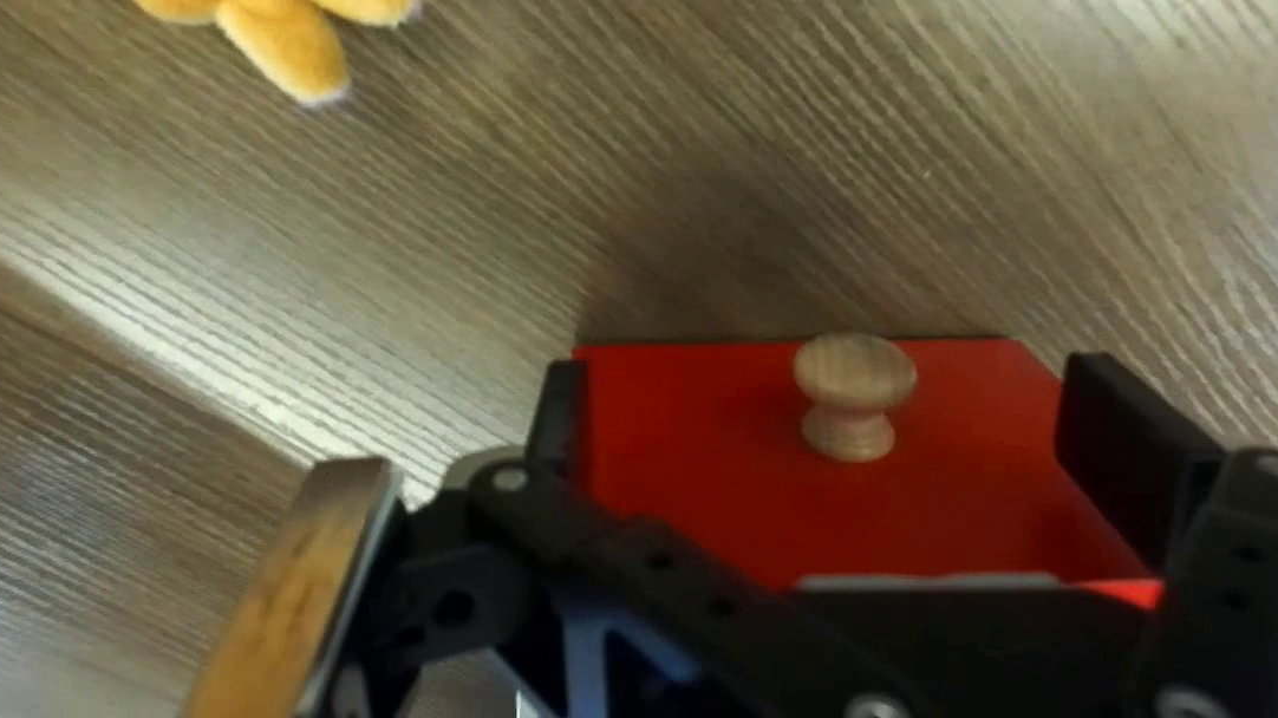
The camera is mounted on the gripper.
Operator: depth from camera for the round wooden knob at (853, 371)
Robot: 172 millimeters
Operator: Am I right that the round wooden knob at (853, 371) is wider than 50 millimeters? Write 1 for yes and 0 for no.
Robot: 0
